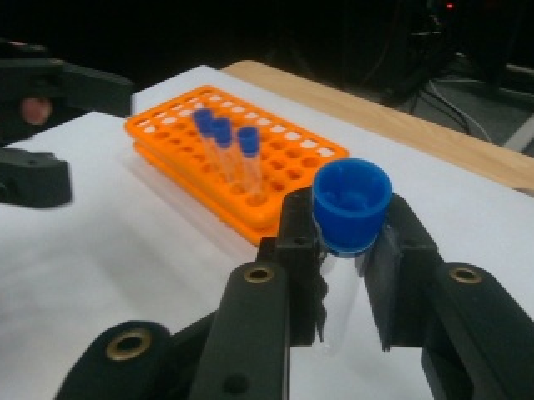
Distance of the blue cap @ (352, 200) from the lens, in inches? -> 3.4 inches from the camera.
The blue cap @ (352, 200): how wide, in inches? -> About 0.6 inches across.
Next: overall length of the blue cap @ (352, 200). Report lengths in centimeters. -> That's around 2.3 centimeters.
